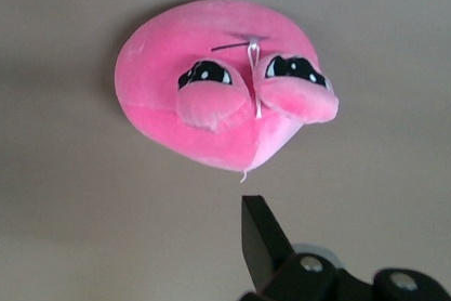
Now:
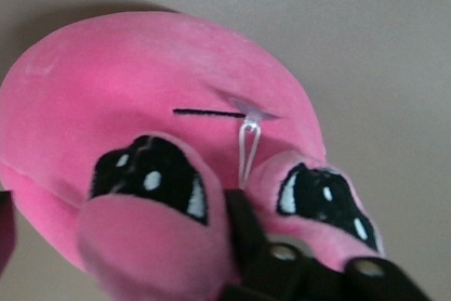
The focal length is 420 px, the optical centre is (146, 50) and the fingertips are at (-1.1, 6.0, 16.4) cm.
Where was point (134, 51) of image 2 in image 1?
[183, 26]
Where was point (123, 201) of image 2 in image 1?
[193, 84]
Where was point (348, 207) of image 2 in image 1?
[306, 69]
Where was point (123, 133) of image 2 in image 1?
[188, 66]
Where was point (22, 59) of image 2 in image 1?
[123, 49]
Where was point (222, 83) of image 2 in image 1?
[235, 30]
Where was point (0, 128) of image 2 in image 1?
[122, 88]
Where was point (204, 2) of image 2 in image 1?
out of view
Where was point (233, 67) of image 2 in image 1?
[241, 20]
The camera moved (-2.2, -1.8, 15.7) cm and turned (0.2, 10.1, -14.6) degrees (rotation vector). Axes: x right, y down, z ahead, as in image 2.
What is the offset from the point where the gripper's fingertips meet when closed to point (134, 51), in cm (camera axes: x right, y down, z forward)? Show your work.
In image 1: (183, 26)
Lens distortion: small
Corrected for the turn = (183, 26) rotated by (-0.2, -10.1, 14.6) degrees = (114, 28)
Disparity in y = 28 - 51 = -23 px
Pixels from centre = 28 - 50 = -22 px
Depth = (focal length * move down - pixels from centre * move ahead) / disparity = (420 * (-1.8) - (-22) * 15.7) / (-23) = (-756 - (-345.4)) / (-23) = -410.6 / (-23) = 17.9 cm
Right of the camera = (x - centre x) * depth / focal length = (134 - 146) * 17.9 / 420 = -0.5 cm
Down from the camera = (y - centre y) * depth / focal length = (51 - 50) * 17.9 / 420 = 0.0 cm
From the fingertips = (right, down, depth) - fingertips = (-0.5, 0.0, 17.9) - (-1.1, 6.0, 16.4) = (0.6, -6.0, 1.5) cm
Between the fingers? no
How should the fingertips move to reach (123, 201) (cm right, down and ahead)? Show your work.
In image 1: (193, 84)
Lens distortion: small
Corrected for the turn = (193, 84) rotated by (-0.2, -10.1, 14.6) degrees = (109, 87)
Disparity in y = 87 - 201 = -114 px
Pixels from centre = 87 - 50 = 37 px
Depth = (focal length * move down - pixels from centre * move ahead) / disparity = (420 * (-1.8) - 37 * 15.7) / (-114) = (-756 - 580.9) / (-114) = -1336.9 / (-114) = 11.7 cm
Right of the camera = (x - centre x) * depth / focal length = (123 - 146) * 11.7 / 420 = -0.6 cm
Down from the camera = (y - centre y) * depth / focal length = (201 - 50) * 11.7 / 420 = 4.2 cm
From the fingertips = (right, down, depth) - fingertips = (-0.6, 4.2, 11.7) - (-1.1, 6.0, 16.4) = (0.5, -1.8, -4.7) cm
Between the fingers? no
